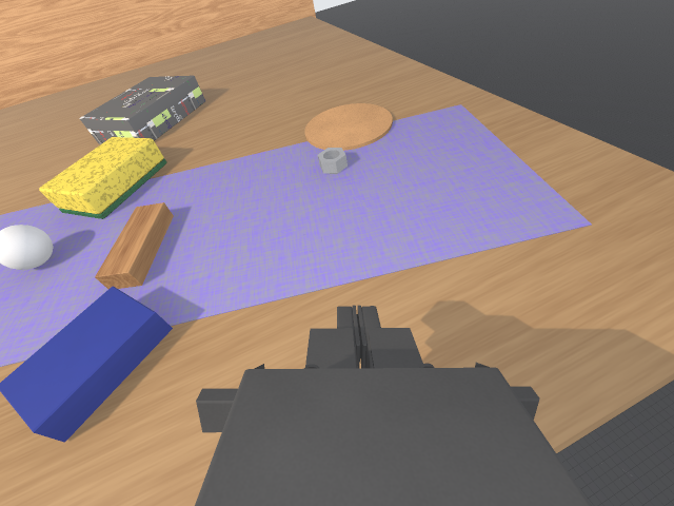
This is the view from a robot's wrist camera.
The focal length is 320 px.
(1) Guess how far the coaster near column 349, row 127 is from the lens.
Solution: about 14.7 in
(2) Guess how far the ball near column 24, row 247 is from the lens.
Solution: about 10.8 in
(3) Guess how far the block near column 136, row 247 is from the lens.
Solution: about 10.4 in
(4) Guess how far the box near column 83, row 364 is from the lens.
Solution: about 7.5 in
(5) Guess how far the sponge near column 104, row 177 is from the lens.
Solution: about 12.9 in
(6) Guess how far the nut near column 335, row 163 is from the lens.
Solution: about 12.3 in
